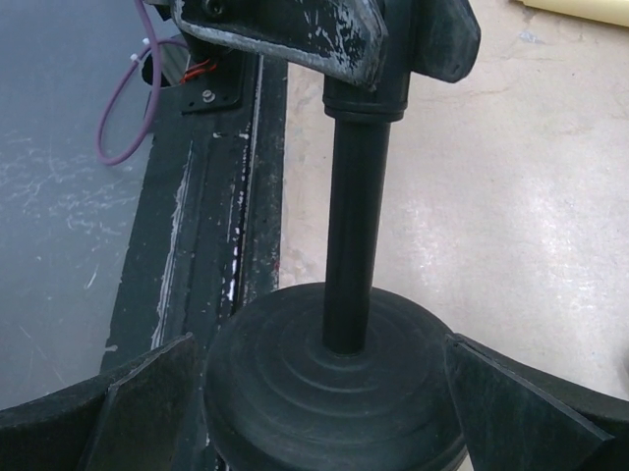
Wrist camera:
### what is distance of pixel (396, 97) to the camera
0.116 metres

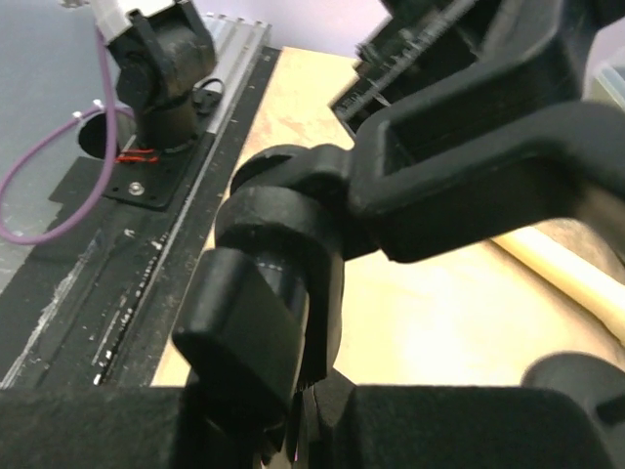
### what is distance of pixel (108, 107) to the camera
0.406 metres

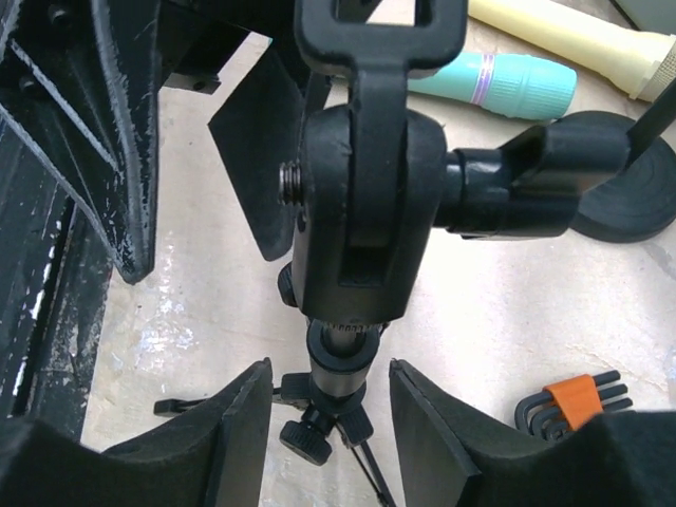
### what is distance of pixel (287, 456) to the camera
0.252 metres

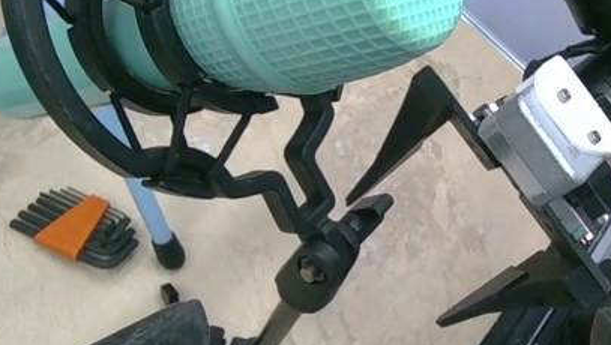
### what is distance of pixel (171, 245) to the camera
0.485 metres

